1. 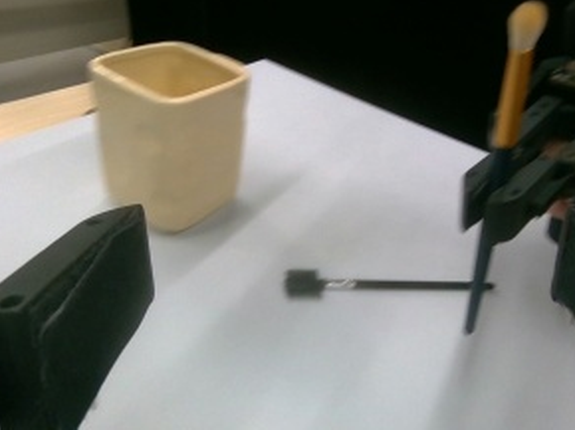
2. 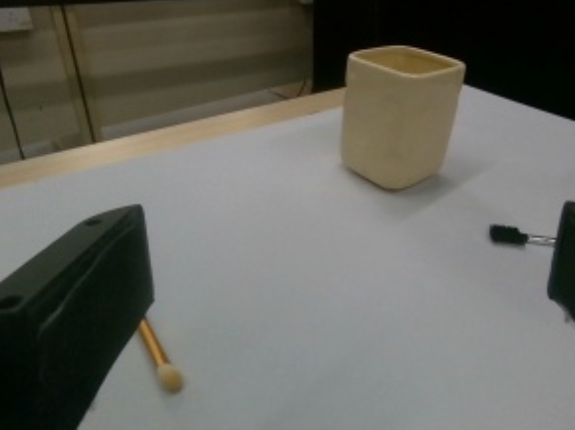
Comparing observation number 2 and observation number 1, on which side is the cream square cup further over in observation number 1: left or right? left
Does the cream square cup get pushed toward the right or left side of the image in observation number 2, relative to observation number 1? right
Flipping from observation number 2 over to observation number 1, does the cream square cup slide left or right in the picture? left
